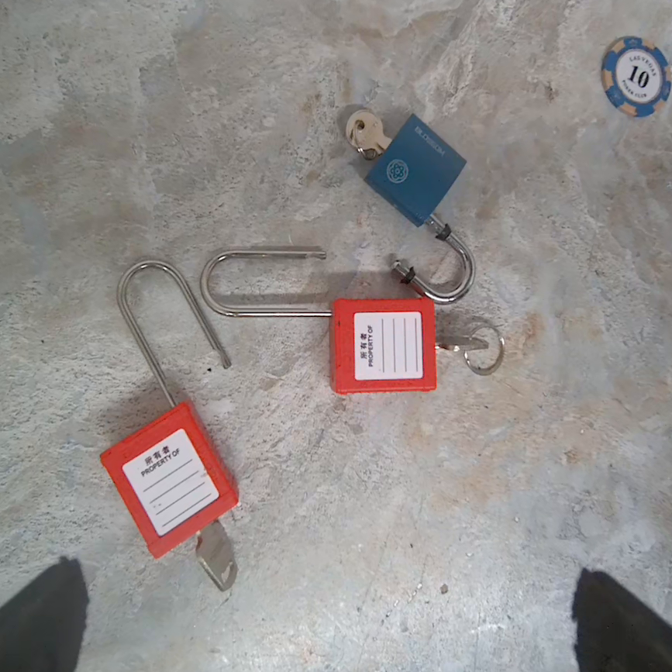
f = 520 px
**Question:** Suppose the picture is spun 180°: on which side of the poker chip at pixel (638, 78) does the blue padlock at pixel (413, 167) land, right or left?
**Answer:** Right.

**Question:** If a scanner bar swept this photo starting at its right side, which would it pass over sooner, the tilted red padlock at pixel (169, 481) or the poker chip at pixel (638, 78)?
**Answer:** The poker chip.

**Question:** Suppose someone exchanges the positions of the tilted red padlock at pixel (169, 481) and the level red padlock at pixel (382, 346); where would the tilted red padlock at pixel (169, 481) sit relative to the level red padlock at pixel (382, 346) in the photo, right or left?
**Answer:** Right.

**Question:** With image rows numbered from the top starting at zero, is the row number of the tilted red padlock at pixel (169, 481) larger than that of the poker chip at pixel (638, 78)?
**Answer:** Yes.

